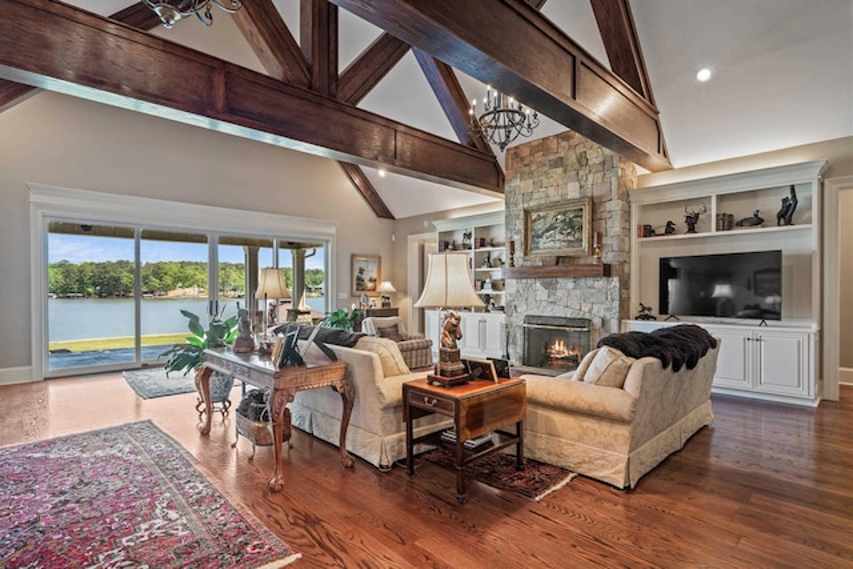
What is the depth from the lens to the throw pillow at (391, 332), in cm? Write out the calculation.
Opposite edges: (377, 334), (402, 334)
True span across the view: about 30.3 cm
Span in pixels = 402 - 377 = 25 px
Focal length: about 440 px
Distance = focal length * true span / span in pixels = 440 * 30.3 / 25 = 533.3 cm
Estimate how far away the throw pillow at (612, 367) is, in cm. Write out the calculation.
Opposite edges: (613, 348), (595, 385)
True span across the view: about 27.9 cm
Span in pixels = sqrt((613 - 595)^2 + (385 - 348)^2) = 41 px
Distance = focal length * true span / span in pixels = 440 * 27.9 / 41 = 299.4 cm
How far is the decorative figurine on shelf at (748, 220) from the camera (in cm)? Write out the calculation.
Opposite edges: (736, 226), (761, 212)
True span across the view: about 34.7 cm
Span in pixels = sqrt((761 - 736)^2 + (226 - 212)^2) = 29 px
Distance = focal length * true span / span in pixels = 440 * 34.7 / 29 = 526.5 cm
